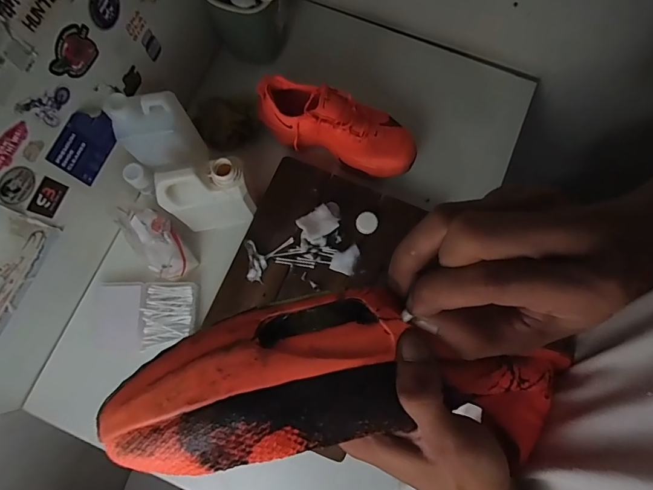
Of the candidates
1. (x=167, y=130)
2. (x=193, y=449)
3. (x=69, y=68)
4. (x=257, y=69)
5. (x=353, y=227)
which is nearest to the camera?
(x=193, y=449)

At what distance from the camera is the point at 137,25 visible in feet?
1.852

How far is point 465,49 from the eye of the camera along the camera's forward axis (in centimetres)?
78.3

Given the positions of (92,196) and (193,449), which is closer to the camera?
(193,449)

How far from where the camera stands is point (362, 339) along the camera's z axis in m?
0.194

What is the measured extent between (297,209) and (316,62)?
1.152 ft

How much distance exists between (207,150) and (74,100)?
24.3 centimetres

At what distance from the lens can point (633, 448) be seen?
19.4cm

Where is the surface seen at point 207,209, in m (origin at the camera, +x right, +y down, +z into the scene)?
(-0.178, -0.054, 0.600)

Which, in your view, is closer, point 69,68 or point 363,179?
point 69,68

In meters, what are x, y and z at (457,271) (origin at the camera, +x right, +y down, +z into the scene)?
(0.057, 0.012, 0.174)

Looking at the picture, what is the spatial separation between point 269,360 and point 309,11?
2.686 feet

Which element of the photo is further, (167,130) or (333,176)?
(333,176)

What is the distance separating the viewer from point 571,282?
6.33 inches

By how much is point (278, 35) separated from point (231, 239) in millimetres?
373

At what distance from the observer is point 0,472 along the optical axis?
77.1cm

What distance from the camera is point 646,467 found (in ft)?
0.600

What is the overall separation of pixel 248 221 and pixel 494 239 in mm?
561

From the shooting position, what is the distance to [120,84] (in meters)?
0.581

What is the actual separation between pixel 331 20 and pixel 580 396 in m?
0.796

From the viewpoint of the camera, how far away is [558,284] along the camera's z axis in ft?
0.530

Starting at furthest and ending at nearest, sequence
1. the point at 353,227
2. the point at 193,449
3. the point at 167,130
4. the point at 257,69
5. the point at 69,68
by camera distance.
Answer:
1. the point at 257,69
2. the point at 353,227
3. the point at 167,130
4. the point at 69,68
5. the point at 193,449

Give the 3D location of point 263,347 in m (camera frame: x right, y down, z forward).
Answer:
(-0.028, 0.045, 0.177)
